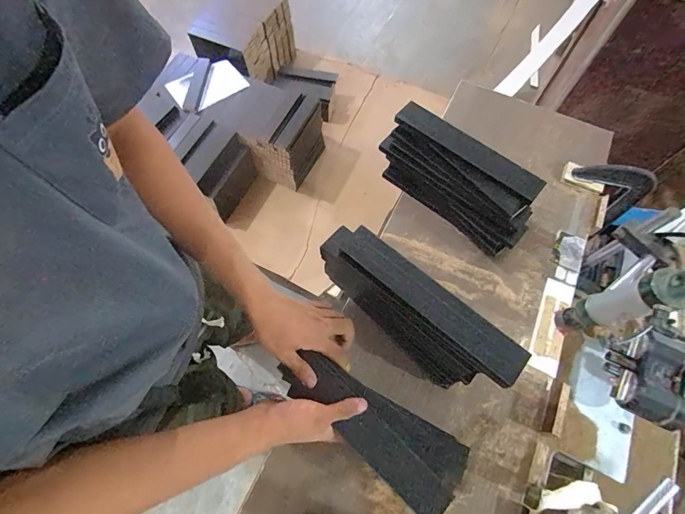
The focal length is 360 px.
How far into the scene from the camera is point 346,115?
188.1 cm

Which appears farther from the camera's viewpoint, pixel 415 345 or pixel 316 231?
pixel 316 231

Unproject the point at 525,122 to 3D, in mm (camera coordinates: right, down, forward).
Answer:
(479, -351, 948)

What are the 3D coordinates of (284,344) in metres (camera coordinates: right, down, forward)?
(-0.078, 0.118, 0.484)

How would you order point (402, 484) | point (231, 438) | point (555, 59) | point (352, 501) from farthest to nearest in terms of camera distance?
point (555, 59) → point (352, 501) → point (402, 484) → point (231, 438)

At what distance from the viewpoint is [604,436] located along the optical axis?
66.6 cm

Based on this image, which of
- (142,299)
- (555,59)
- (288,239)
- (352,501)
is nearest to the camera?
(142,299)

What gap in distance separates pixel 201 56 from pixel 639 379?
187.0cm

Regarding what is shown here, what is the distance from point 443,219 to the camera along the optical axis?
0.761 m

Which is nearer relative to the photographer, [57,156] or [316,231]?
[57,156]

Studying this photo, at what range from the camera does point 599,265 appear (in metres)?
0.714

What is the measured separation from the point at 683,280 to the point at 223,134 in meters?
1.543

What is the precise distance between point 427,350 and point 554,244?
1.308 feet

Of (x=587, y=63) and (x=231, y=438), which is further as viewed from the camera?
(x=587, y=63)

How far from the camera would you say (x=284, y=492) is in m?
0.552

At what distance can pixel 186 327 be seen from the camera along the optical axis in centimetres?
38.7

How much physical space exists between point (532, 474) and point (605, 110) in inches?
73.09

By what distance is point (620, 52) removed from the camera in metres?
1.604

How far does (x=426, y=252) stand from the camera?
0.728m

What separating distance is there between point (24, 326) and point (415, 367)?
543 millimetres

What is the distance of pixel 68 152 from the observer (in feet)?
0.813

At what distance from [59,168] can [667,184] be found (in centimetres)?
134.7

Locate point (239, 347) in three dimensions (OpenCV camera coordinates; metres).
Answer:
(-0.426, 0.374, 1.473)
